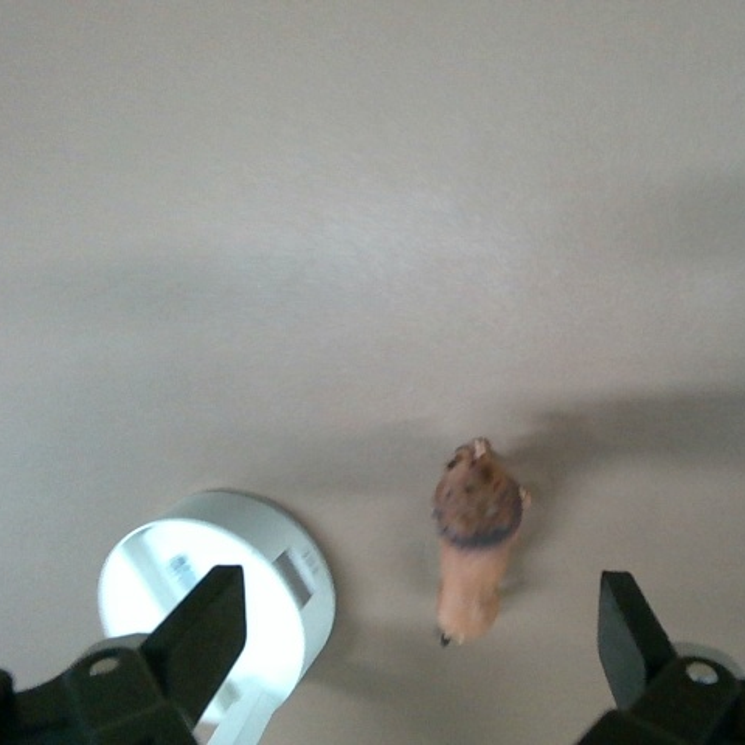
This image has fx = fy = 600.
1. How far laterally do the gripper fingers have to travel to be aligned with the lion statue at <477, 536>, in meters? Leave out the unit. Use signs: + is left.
-0.016
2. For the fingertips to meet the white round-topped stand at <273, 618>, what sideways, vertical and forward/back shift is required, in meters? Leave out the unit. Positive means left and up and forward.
0.081, -0.065, 0.121
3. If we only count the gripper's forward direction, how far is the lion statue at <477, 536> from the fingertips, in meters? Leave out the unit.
0.055
